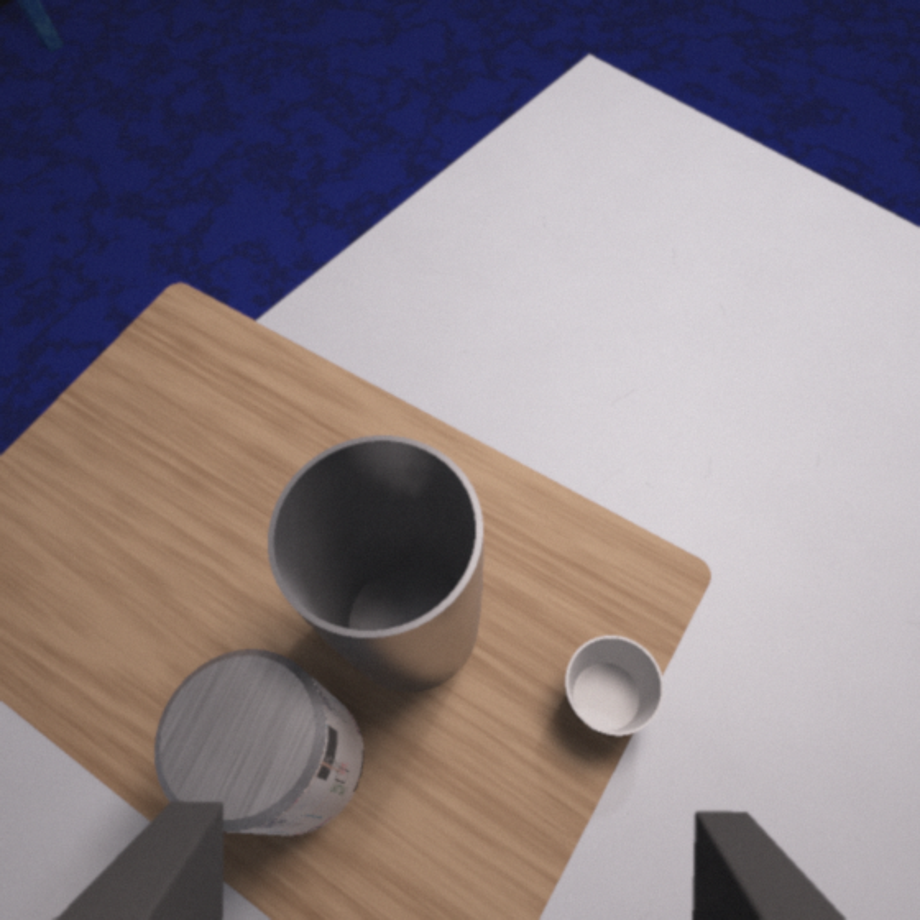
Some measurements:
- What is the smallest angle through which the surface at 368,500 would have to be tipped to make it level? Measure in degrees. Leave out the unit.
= 88
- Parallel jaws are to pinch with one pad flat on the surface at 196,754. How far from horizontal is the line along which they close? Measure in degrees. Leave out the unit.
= 90
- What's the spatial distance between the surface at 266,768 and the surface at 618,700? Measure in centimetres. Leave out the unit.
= 20.1
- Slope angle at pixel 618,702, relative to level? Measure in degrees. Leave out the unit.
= 0
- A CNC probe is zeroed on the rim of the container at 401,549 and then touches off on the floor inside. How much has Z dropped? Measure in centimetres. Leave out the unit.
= 14.8
